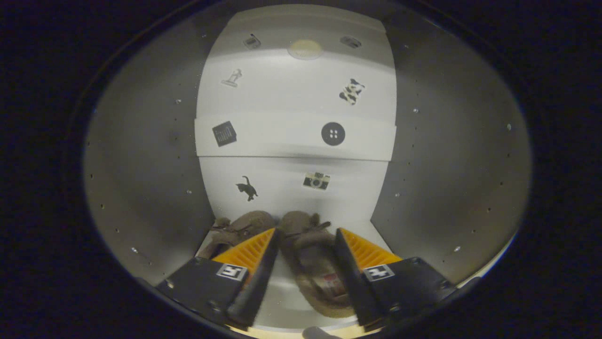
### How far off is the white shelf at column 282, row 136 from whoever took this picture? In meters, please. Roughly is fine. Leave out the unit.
0.22

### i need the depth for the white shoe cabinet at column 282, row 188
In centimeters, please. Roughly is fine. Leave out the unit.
26

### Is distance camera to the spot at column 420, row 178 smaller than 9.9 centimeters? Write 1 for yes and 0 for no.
0

